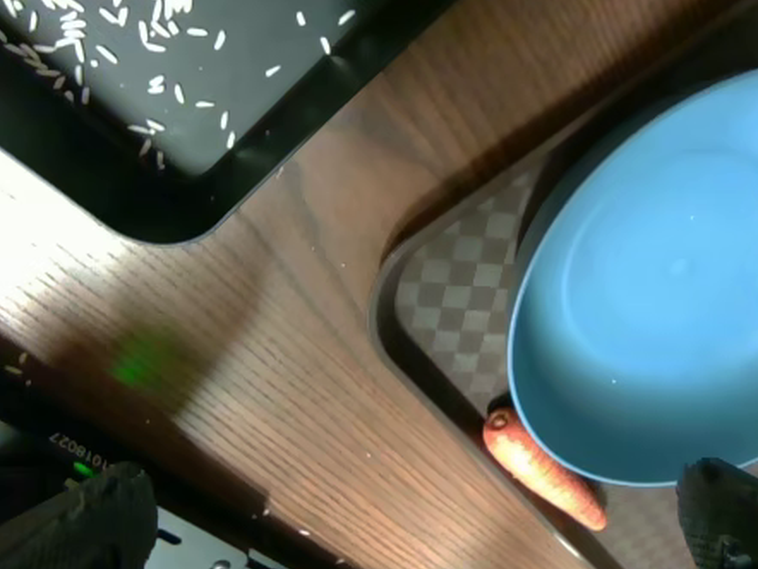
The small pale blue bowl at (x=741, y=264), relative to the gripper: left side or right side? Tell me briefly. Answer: Right for the small pale blue bowl at (x=741, y=264).
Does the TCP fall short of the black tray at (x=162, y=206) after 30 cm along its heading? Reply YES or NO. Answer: NO.
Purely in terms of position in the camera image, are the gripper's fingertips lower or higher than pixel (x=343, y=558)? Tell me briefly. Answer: In the camera image, the gripper's fingertips appear higher than pixel (x=343, y=558).
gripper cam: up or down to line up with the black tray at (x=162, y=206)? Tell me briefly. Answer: It's up.
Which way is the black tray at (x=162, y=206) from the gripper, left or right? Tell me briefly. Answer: From what I can see, left.
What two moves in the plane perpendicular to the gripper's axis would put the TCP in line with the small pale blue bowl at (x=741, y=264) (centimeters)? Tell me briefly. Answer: Go 16.3 cm to the right and 3.5 cm down.
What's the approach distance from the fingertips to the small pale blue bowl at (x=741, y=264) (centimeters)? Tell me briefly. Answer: About 18.1 cm, forward only.
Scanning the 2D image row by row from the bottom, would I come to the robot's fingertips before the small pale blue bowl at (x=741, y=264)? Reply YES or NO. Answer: YES.
